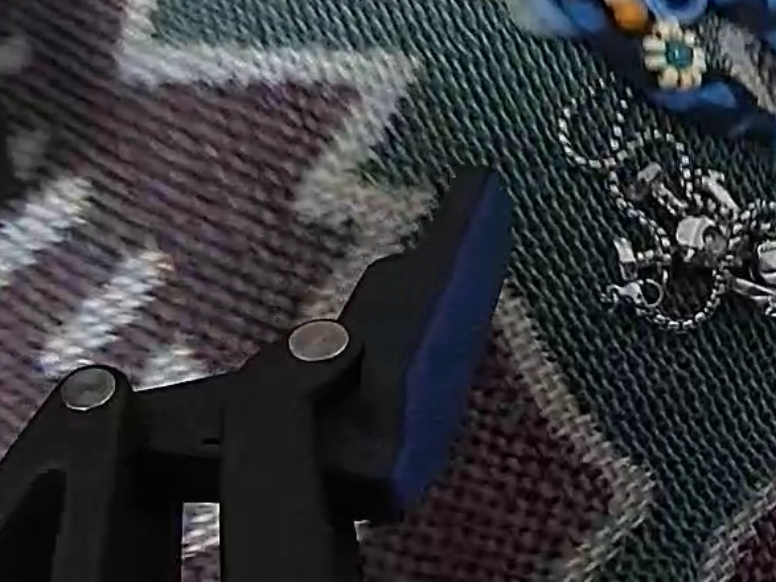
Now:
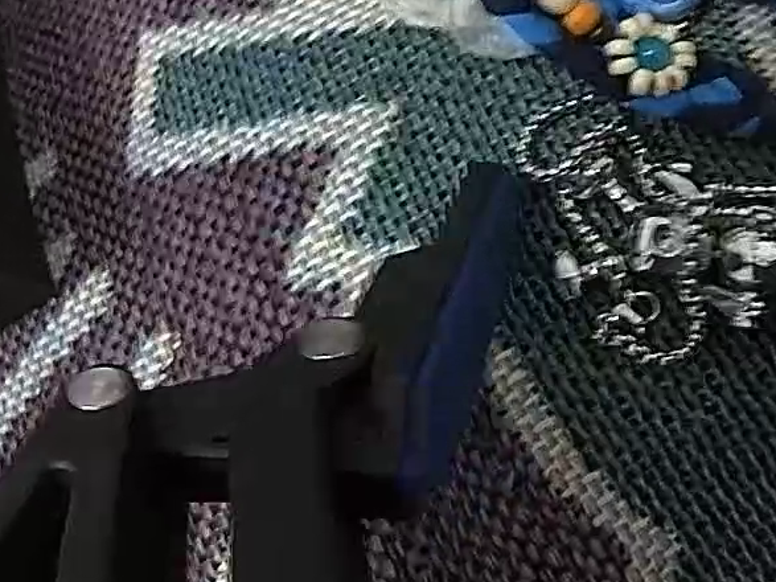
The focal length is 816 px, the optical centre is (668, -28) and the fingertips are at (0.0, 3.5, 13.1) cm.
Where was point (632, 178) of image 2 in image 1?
[678, 181]
